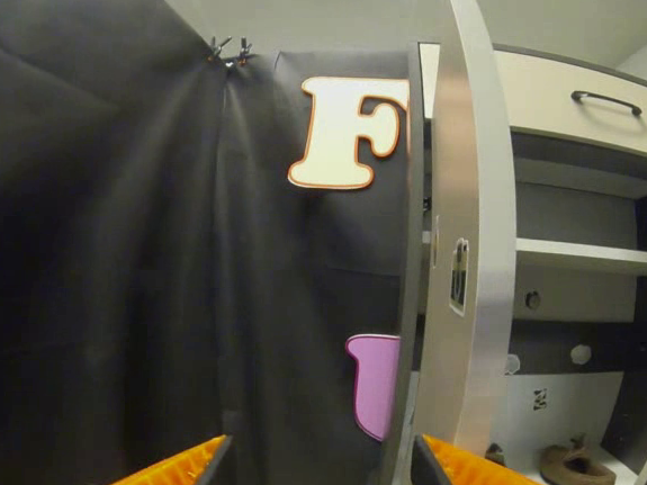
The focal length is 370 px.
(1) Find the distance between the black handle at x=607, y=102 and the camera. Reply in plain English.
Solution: The camera sees the black handle at x=607, y=102 at a depth of 34.5 centimetres.
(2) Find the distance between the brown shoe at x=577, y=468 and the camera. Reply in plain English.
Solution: The camera sees the brown shoe at x=577, y=468 at a depth of 39.1 centimetres.
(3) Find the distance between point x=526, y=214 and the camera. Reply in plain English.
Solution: The camera sees point x=526, y=214 at a depth of 59.3 centimetres.
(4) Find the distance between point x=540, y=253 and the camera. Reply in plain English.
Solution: The camera sees point x=540, y=253 at a depth of 35.2 centimetres.
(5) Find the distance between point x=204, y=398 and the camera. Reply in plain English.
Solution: The camera sees point x=204, y=398 at a depth of 65.1 centimetres.
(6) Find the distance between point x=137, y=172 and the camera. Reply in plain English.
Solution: The camera sees point x=137, y=172 at a depth of 52.2 centimetres.
